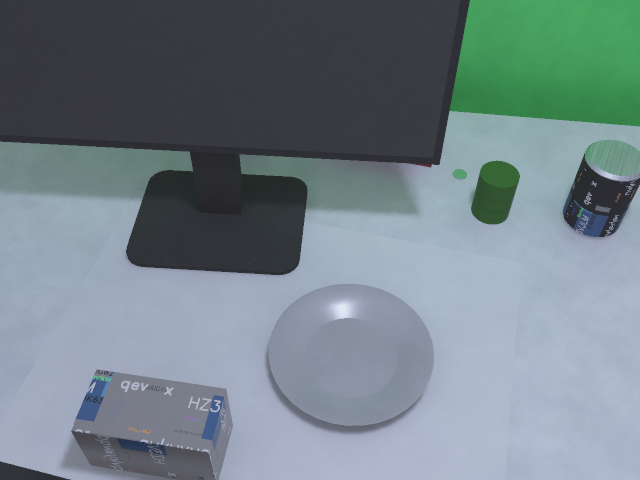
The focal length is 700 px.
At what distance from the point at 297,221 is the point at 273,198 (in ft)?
0.175

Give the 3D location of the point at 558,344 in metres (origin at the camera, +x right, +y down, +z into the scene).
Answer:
(0.275, 0.120, 0.809)

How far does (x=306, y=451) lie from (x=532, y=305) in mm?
327

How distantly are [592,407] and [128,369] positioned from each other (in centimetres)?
50.9

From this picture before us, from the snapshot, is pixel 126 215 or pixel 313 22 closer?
pixel 313 22

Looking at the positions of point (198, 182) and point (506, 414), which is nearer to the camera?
point (506, 414)

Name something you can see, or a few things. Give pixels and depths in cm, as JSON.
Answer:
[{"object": "can", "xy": [603, 188], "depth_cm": 85.2}, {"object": "plate", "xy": [351, 354], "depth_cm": 79.3}]

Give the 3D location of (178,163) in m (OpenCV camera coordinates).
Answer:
(-0.202, -0.109, 1.005)

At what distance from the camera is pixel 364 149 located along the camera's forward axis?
81.2cm

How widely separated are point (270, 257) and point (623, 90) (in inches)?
25.13

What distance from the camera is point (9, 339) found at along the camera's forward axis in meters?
0.808

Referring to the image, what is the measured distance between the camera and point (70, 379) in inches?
30.46

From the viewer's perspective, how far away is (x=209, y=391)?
0.677m

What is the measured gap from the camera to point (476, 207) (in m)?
0.928

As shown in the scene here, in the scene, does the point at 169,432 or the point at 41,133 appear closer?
the point at 169,432

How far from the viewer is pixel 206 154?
84.9cm

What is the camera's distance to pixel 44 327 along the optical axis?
0.819 metres

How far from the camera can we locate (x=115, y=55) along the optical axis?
2.423 feet
